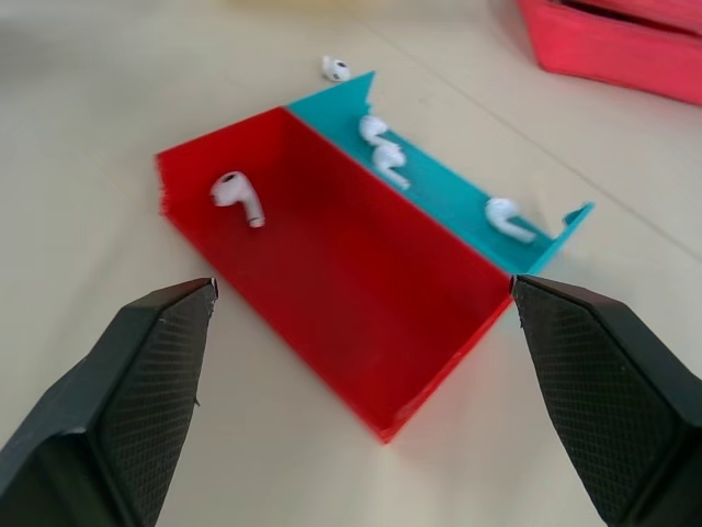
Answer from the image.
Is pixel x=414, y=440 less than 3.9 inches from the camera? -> No.
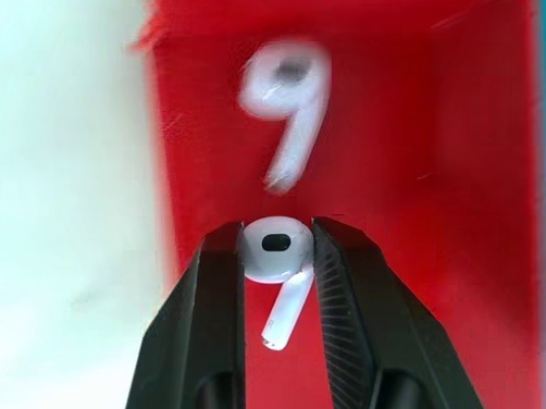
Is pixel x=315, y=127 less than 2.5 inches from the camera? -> No.
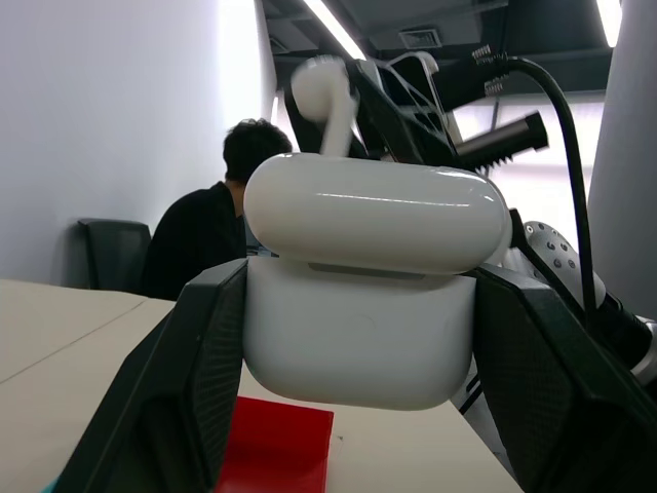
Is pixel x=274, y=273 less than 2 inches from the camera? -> No.
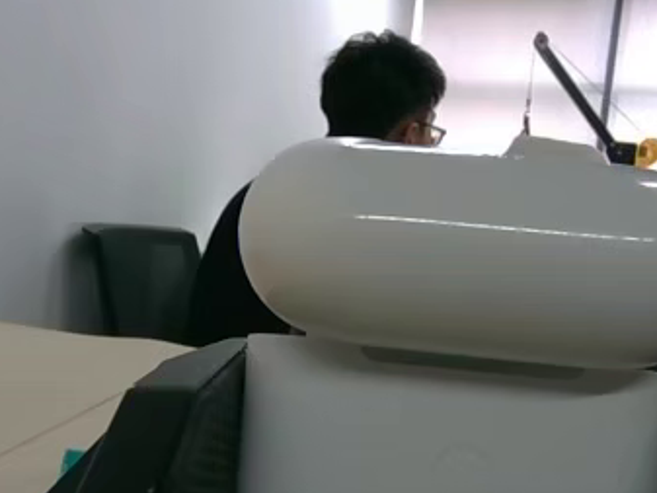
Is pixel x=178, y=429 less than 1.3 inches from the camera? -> No.
